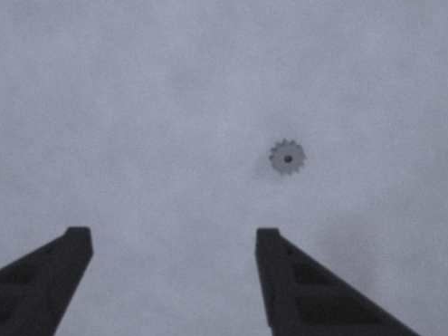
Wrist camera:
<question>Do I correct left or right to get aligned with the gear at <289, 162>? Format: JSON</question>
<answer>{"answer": "right"}</answer>
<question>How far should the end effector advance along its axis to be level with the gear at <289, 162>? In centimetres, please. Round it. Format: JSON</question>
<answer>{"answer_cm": 29}</answer>
